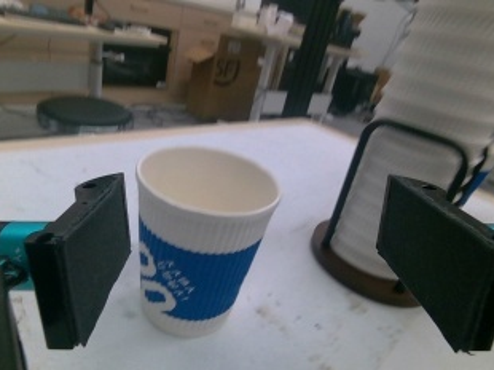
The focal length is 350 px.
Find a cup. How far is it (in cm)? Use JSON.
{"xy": [207, 192], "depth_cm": 21.8}
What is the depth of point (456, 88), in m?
0.207
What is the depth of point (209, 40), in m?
2.912
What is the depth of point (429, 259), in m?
0.082
